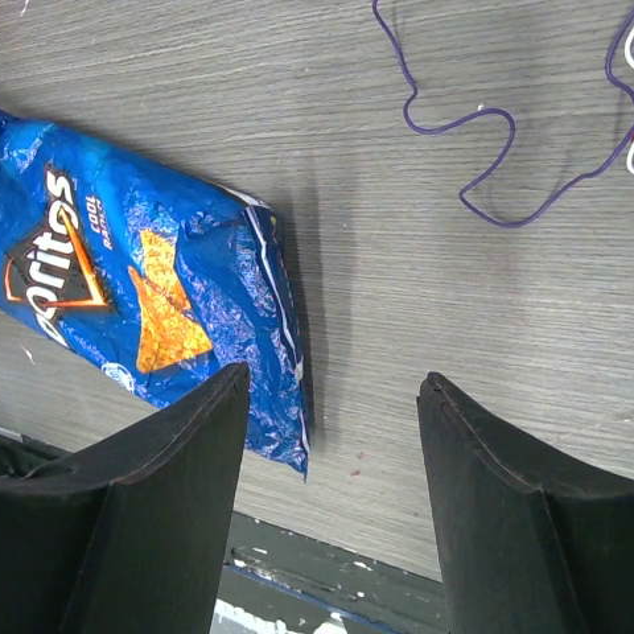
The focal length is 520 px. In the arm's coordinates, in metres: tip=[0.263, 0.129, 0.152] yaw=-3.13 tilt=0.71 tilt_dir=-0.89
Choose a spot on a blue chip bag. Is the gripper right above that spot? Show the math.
Blue chip bag: at (141, 264)
Where the gripper would land: (462, 274)
Offset right in the picture ≈ -0.197 m
Offset up in the picture ≈ -0.012 m
Picture right, in the arm's axes = (cos(yaw), sin(yaw)) = (cos(-3.13), sin(-3.13)) = (-1.000, -0.012)
Picture up, in the arm's axes = (-sin(yaw), cos(yaw)) = (0.012, -1.000)
Move = offset right · picture right + offset up · picture up = -0.197 · (-1.000, -0.012) + (-0.012) · (0.012, -1.000) = (0.197, 0.014) m
New position = tip + move = (0.263, 0.129) + (0.197, 0.014) = (0.460, 0.143) m
Length of the move = √(0.197² + 0.014²) = 0.197 m
Lined up (within 0.02 m)? 0.197 ≥ 0.02, so no
